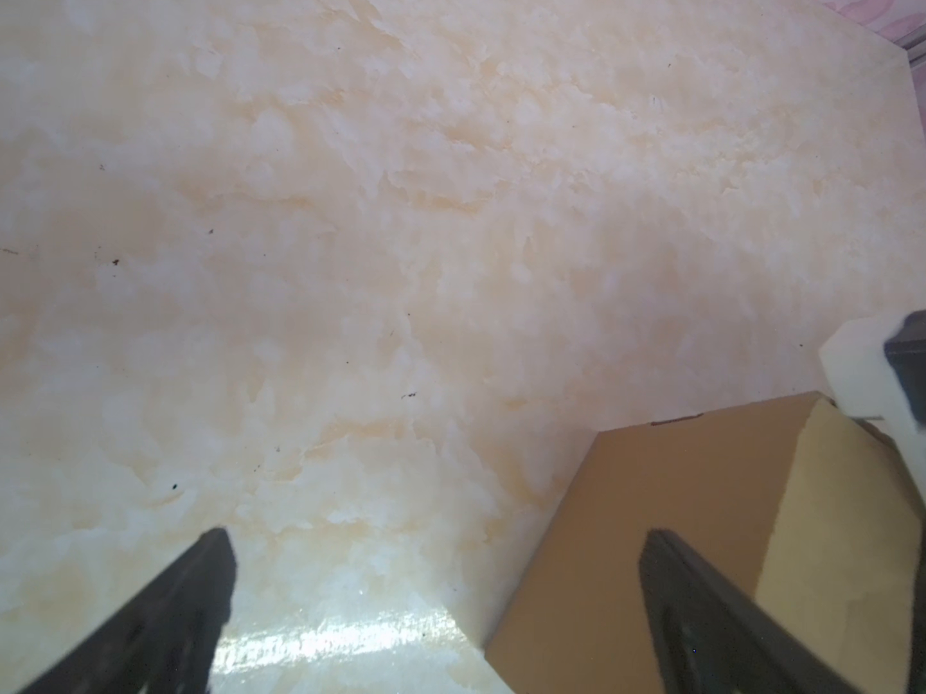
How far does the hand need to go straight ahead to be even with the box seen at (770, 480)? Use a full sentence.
Along the gripper's pointing direction, the box seen at (770, 480) lies ahead of the fingertips by 6.0 centimeters.
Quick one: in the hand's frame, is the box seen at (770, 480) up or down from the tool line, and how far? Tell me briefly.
Move the gripper 4.6 centimeters down.
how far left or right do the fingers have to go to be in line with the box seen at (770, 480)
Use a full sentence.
The left/right displacement of the box seen at (770, 480) relative to the tool tip is 13.1 centimeters right.
